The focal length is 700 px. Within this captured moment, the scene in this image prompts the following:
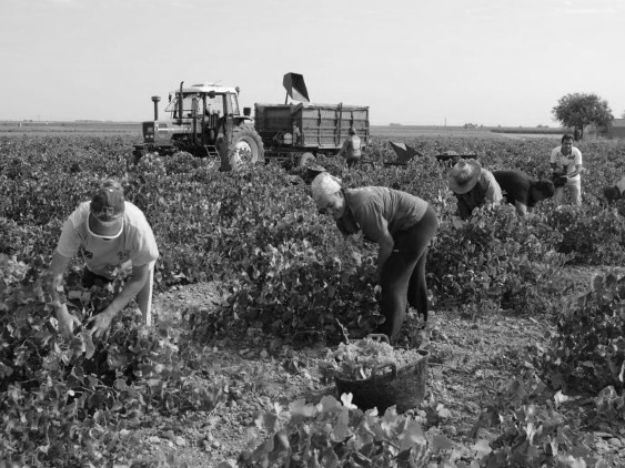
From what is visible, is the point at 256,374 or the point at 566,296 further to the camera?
the point at 566,296

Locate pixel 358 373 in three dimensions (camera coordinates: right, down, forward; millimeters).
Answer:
(254, 779, 3917)

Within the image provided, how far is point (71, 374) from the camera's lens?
11.4 ft

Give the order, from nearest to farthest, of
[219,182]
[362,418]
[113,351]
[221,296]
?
[362,418] → [113,351] → [221,296] → [219,182]

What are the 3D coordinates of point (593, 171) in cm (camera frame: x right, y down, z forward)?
(605, -135, 1515)

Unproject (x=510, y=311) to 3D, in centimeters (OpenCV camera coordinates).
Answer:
(174, 68, 620)

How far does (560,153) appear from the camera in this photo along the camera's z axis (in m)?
9.77

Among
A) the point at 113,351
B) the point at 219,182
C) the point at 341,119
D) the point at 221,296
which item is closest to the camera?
the point at 113,351

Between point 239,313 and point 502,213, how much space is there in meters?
2.60

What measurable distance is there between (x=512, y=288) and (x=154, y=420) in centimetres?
356

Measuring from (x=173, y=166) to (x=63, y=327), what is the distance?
31.3 ft

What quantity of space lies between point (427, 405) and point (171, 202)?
4735 millimetres

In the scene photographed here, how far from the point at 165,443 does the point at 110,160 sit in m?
12.5

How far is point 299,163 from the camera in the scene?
16951 mm

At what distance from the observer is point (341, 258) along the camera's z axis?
5.40 m

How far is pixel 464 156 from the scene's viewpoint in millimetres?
15191

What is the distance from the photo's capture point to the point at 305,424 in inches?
89.2

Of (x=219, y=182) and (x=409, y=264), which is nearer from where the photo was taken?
(x=409, y=264)

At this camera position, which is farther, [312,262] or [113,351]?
[312,262]

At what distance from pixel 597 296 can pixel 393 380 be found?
1.59 metres

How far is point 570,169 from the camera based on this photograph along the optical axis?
31.6ft

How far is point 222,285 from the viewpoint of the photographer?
560 cm

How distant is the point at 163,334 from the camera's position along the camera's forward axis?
3826mm
